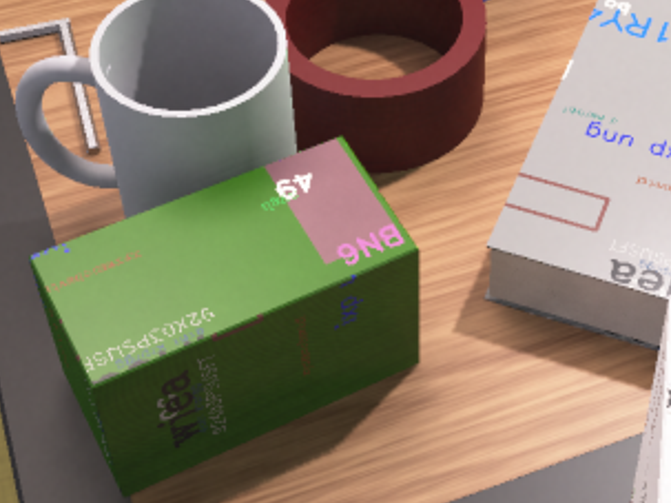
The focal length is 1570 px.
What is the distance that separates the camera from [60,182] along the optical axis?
692 millimetres

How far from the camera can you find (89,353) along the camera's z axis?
1.796 ft

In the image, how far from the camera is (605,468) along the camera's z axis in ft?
1.94

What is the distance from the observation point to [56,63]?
23.98 inches

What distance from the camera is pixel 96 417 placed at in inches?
22.41

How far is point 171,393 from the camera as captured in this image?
1.844 feet
